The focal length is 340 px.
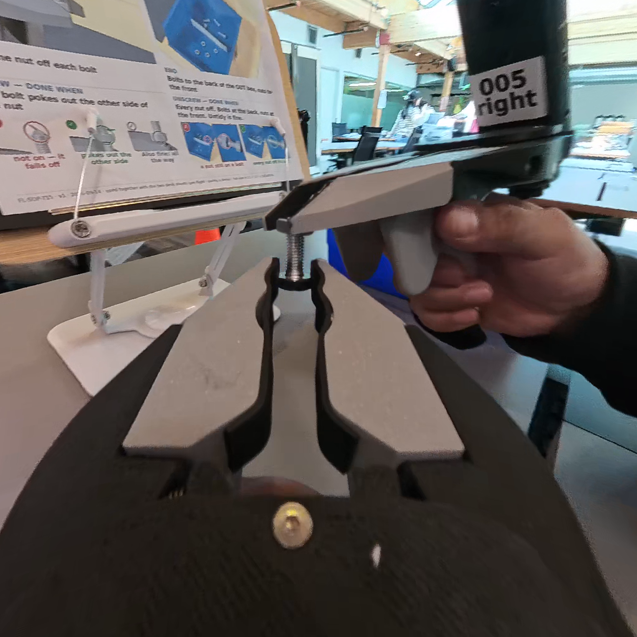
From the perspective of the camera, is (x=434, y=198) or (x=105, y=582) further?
(x=434, y=198)

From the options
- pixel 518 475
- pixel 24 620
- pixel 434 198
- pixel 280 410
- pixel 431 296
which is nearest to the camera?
pixel 24 620

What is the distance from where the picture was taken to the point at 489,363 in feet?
1.235

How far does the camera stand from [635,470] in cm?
27.6

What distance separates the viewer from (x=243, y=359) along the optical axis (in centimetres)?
8.3

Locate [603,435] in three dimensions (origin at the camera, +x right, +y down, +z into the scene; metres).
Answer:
(0.232, 0.093, 0.303)

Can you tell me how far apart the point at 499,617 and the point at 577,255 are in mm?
182

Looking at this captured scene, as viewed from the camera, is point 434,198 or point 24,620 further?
point 434,198

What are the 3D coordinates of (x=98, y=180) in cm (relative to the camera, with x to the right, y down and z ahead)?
(-16.1, -10.1, 22.7)

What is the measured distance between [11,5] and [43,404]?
0.288 metres

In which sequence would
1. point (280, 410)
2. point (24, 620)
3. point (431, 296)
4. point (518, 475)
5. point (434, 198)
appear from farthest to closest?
point (280, 410) > point (431, 296) > point (434, 198) > point (518, 475) > point (24, 620)

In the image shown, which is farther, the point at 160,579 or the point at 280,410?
the point at 280,410

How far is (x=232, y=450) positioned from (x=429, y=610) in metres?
0.041

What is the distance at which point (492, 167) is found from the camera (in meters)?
0.130

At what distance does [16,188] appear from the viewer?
0.194 meters

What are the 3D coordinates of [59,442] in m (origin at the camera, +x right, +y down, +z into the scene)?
(-0.050, 0.023, 0.063)

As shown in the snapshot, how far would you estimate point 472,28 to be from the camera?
6.75 inches

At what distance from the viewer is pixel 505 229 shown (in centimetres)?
15.4

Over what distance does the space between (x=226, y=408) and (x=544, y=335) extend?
22.2cm

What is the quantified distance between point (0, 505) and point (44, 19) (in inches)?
12.55

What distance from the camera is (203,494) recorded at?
58 millimetres

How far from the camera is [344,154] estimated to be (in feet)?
13.559

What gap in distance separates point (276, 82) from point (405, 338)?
376 millimetres
